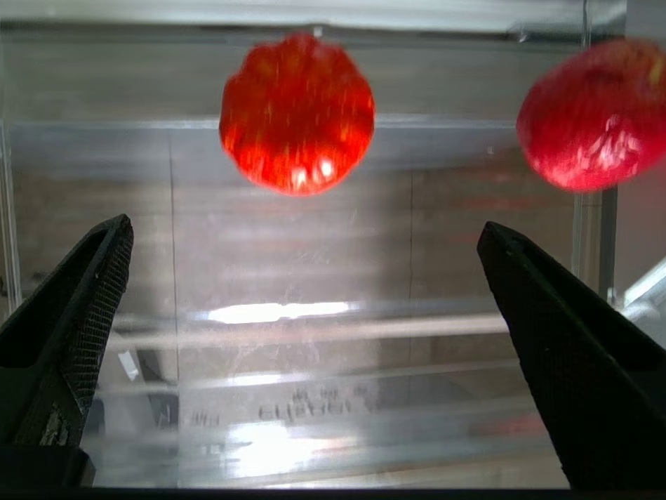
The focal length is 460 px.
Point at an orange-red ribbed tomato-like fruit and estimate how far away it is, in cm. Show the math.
Location: (299, 105)
Edges: (268, 188), (325, 43)
Span in the image = √((325 − 268)² + (188 − 43)²) = 156 px
Physical span ≈ 7.1 cm
Depth = focal length × physical span ÷ span in the image = 460 × 7.1 ÷ 156 = 20.9 cm
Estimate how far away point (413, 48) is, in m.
0.353
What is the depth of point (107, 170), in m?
0.338
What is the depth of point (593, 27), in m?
0.344
